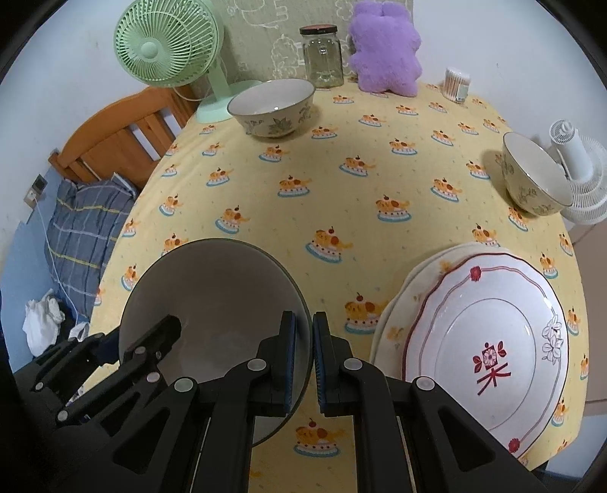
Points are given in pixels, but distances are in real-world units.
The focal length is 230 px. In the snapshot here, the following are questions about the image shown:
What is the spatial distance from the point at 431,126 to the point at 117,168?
1068 millimetres

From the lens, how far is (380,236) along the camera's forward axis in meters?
0.223

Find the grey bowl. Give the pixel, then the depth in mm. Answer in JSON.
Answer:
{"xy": [216, 288], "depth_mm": 148}

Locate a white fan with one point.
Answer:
(580,182)

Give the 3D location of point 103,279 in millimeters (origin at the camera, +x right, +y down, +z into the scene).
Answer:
(-302, 29, 260)

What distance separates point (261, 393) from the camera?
0.068m

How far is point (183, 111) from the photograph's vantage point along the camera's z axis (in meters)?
0.487

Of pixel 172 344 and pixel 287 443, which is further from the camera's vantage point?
pixel 287 443

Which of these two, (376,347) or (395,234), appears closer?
(376,347)

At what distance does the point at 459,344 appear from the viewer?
5.64 inches

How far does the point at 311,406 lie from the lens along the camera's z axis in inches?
6.52

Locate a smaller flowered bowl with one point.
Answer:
[531, 178]

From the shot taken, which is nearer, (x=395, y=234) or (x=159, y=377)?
(x=159, y=377)

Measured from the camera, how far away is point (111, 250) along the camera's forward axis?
64.1cm

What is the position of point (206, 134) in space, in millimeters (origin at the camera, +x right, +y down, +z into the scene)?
(-178, -236, 366)

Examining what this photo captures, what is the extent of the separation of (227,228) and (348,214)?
136 millimetres

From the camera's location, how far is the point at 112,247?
0.644 m

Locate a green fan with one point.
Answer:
(166, 49)

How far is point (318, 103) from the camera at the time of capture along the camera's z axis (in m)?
0.353

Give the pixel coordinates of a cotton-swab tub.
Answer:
(457,83)

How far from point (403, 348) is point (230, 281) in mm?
121

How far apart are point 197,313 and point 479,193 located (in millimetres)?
333

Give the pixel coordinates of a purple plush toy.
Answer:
(383, 49)
